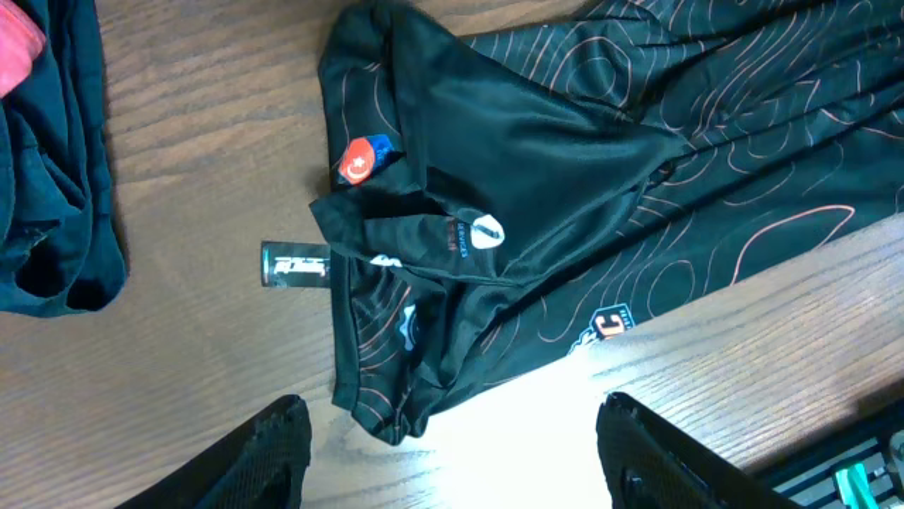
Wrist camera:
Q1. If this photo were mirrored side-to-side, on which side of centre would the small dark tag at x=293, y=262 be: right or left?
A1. right

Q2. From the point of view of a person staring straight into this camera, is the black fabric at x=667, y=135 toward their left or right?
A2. left

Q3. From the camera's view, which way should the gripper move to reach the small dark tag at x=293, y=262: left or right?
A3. left

